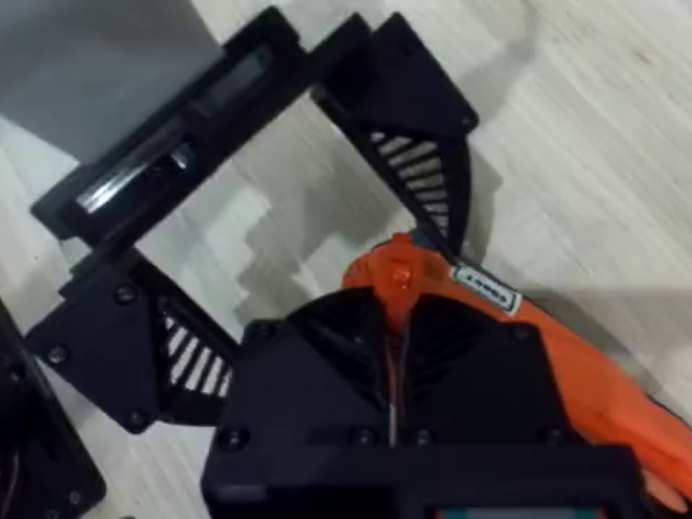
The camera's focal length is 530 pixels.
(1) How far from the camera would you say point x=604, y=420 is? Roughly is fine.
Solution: roughly 20 cm
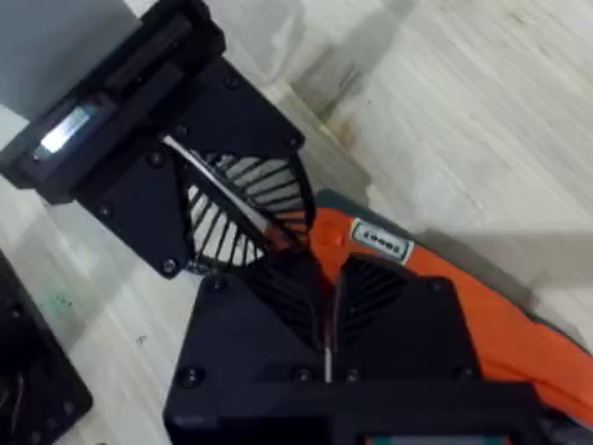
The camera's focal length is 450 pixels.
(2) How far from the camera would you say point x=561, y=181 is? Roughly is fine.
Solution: roughly 29 cm
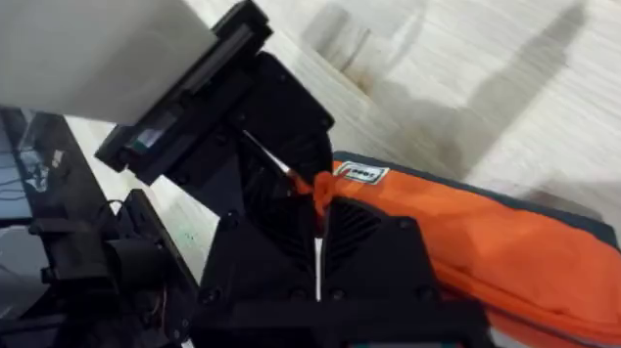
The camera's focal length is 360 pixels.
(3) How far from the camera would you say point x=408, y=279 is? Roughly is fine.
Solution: roughly 12 cm
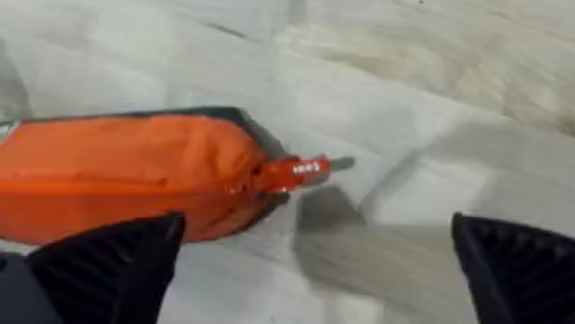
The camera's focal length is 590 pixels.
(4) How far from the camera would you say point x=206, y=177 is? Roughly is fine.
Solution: roughly 32 cm
